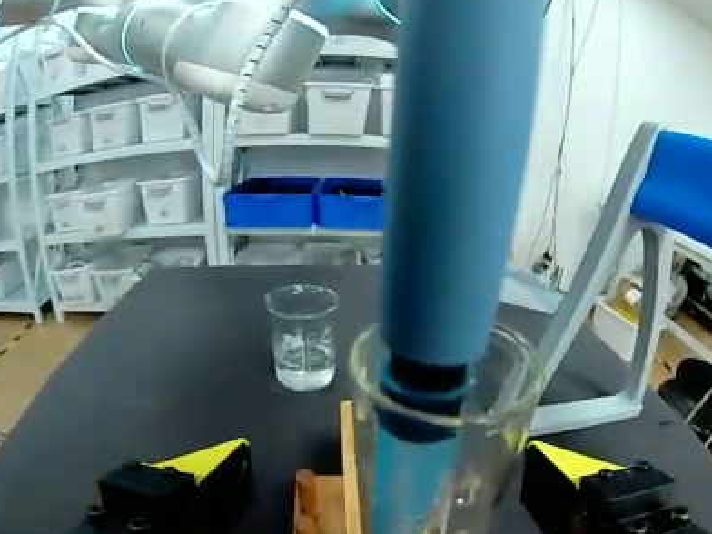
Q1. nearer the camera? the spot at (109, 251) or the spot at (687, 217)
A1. the spot at (687, 217)

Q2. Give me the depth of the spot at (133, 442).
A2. 0.26 m

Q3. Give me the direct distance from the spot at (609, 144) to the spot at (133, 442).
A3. 2.92 m

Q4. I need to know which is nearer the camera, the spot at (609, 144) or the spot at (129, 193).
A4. the spot at (129, 193)

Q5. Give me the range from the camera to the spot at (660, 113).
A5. 2.08 m

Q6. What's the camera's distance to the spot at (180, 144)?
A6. 1.60 m

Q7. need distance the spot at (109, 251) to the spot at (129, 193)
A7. 0.51 m

